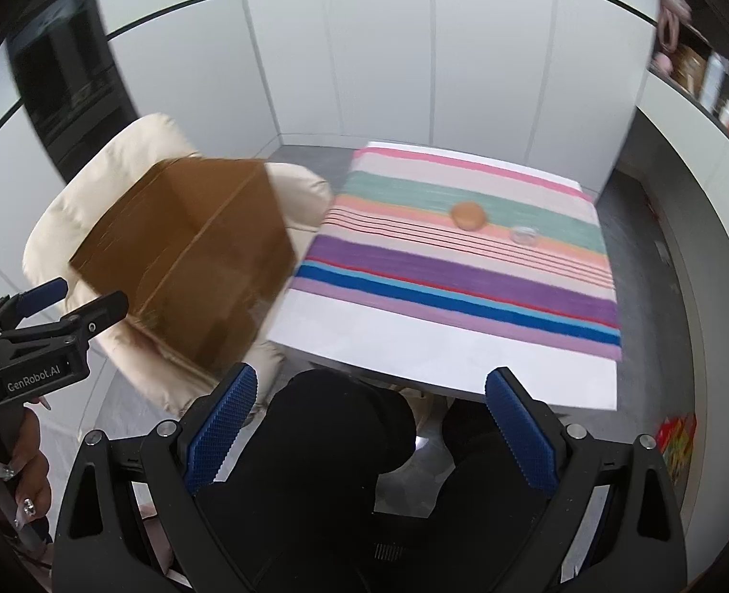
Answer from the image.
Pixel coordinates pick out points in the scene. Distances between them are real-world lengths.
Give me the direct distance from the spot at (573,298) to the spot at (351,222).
about 41.2 centimetres

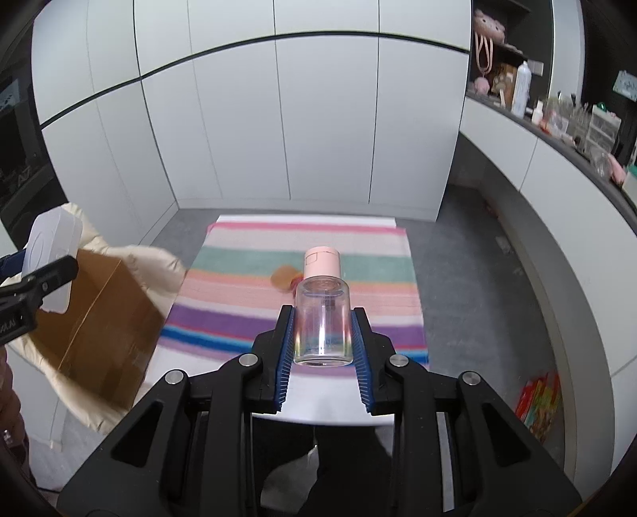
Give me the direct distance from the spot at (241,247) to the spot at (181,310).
about 23.1 centimetres

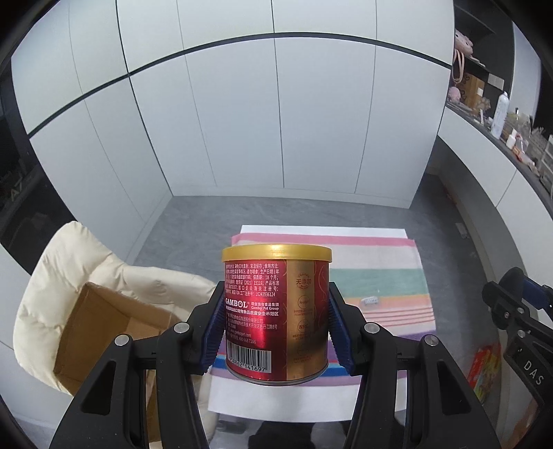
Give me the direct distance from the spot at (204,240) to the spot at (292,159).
about 71.6 centimetres

